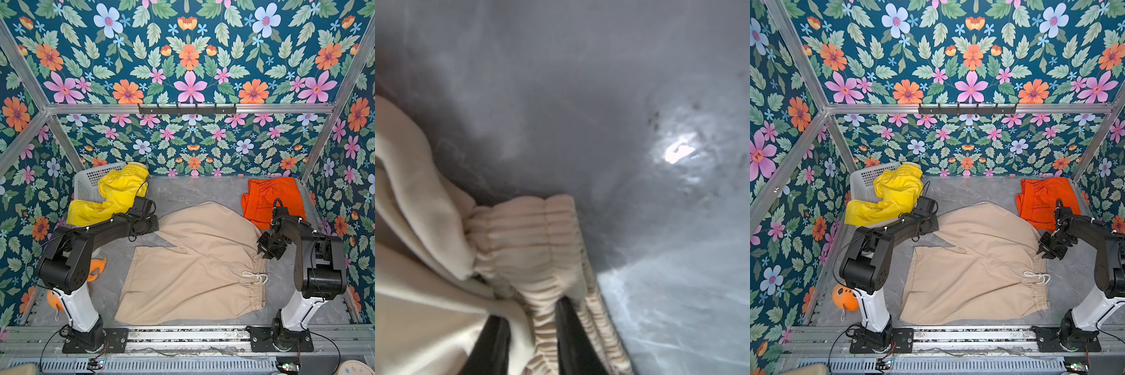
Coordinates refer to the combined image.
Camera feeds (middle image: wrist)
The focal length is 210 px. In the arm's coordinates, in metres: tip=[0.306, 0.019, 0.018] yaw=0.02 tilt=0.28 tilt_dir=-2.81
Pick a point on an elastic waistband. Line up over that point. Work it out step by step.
Elastic waistband: at (527, 233)
Going straight down, the gripper lands at: (529, 301)
Offset right in the image ≈ 0.000 m
Offset up in the image ≈ 0.041 m
Image right, in the arm's axes = (cos(yaw), sin(yaw)) = (cos(0.02), sin(0.02)) = (1.000, 0.020)
Image up, in the arm's axes = (-sin(yaw), cos(yaw)) = (-0.020, 1.000)
Move = offset right × image right + offset up × image up = 0.000 × (1.000, 0.020) + 0.041 × (-0.020, 1.000) = (-0.001, 0.041) m
Target = tip + move = (0.306, 0.019) + (-0.001, 0.041) = (0.305, 0.060) m
Length of the move = √((-0.001)² + 0.041²) = 0.041 m
Lined up to begin with (within 0.02 m)? 0.041 ≥ 0.02, so no
